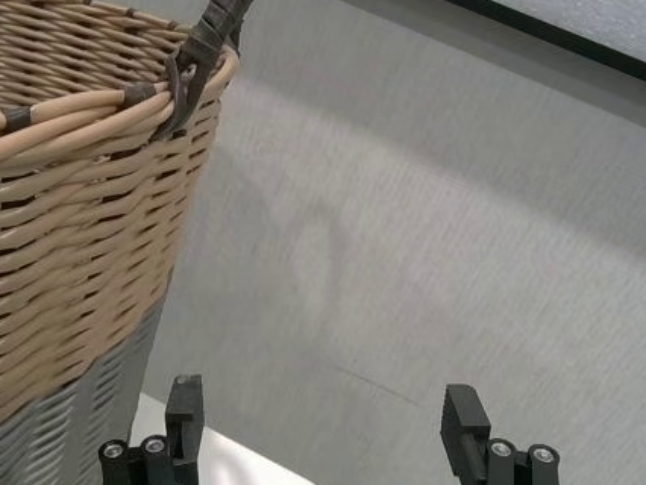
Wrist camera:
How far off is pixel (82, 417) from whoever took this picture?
Approximately 0.260 m.

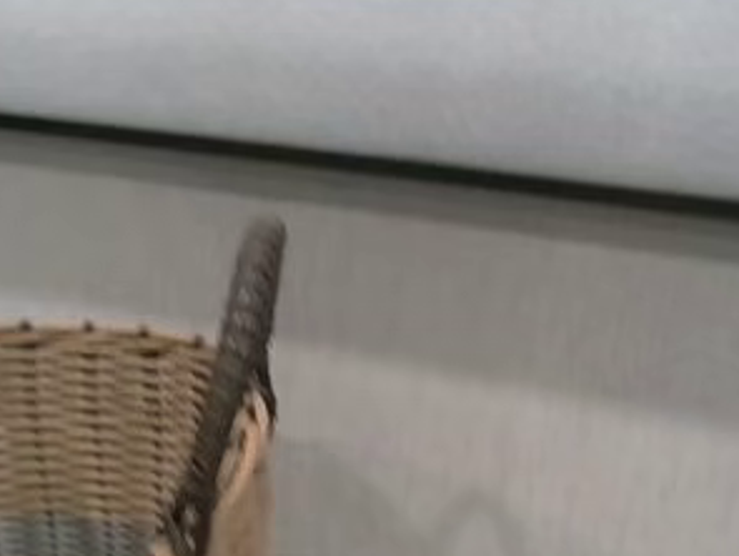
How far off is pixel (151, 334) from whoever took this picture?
Approximately 0.525 m.

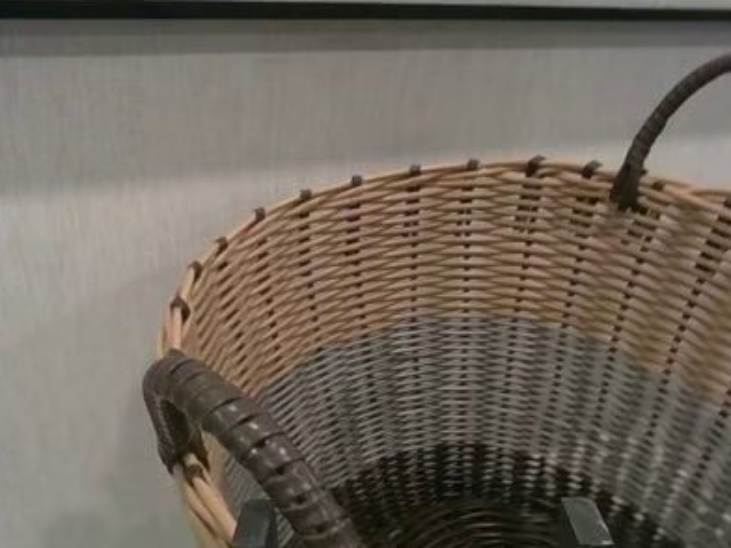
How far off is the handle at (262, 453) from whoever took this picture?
Approximately 0.167 m.

